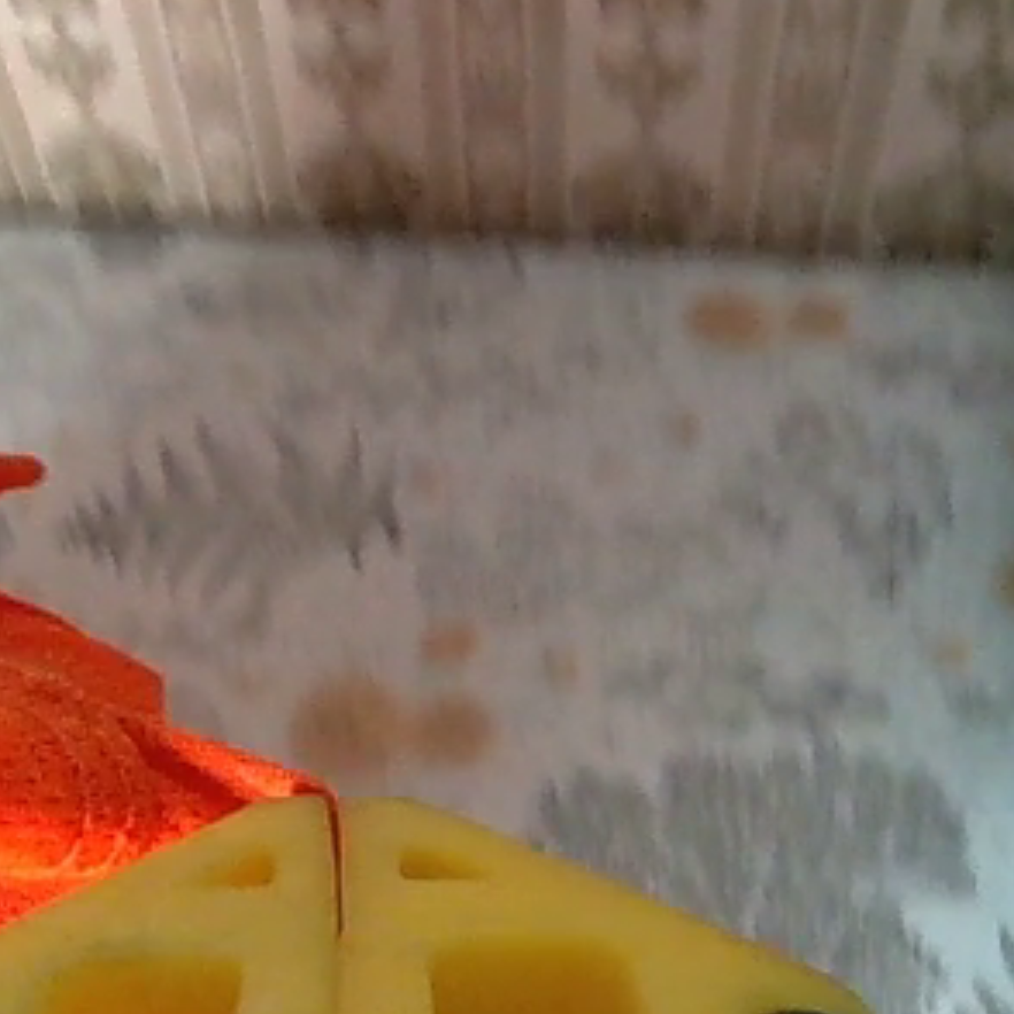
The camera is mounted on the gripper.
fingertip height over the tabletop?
The drop is 395 millimetres.
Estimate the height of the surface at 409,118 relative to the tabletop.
It's 68 millimetres up.
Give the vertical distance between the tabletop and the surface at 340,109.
It's 71 millimetres up.
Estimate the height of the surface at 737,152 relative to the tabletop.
It's 55 millimetres up.
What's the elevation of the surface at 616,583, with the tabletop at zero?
It's 0 millimetres up.
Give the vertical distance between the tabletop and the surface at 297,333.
Its height is 0 millimetres.
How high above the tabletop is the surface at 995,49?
Its height is 116 millimetres.
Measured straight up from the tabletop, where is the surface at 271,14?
Its height is 126 millimetres.
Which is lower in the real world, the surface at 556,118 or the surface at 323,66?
It's the surface at 556,118.
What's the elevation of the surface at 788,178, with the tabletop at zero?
Its height is 40 millimetres.
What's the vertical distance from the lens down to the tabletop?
It's 488 millimetres up.
